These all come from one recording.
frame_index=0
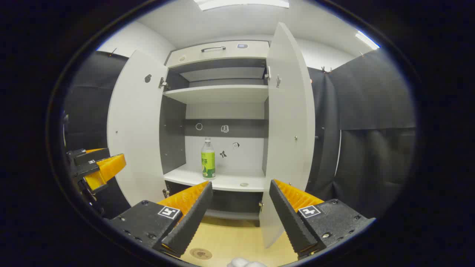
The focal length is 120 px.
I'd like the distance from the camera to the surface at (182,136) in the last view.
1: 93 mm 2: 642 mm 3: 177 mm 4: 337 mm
2

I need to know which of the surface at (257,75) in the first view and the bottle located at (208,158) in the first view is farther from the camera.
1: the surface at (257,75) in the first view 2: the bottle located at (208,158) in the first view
1

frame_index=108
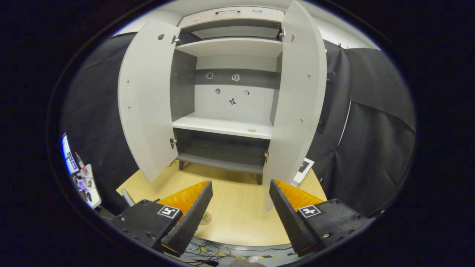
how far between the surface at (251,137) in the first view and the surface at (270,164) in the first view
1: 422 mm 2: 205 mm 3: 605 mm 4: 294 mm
4

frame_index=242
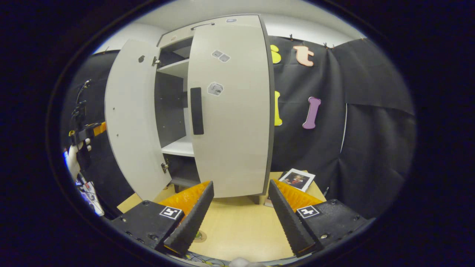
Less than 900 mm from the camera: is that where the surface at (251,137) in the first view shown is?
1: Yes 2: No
1

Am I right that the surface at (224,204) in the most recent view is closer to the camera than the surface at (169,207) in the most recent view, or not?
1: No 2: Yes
1

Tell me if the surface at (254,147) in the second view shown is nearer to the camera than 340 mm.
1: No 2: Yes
1

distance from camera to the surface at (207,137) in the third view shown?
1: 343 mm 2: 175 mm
1

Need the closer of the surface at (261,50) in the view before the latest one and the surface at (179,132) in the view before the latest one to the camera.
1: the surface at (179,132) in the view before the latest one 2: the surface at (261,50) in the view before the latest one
2

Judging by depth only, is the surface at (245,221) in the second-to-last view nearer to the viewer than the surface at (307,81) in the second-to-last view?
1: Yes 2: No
2

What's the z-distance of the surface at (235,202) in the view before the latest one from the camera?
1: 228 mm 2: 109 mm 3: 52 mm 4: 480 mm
4

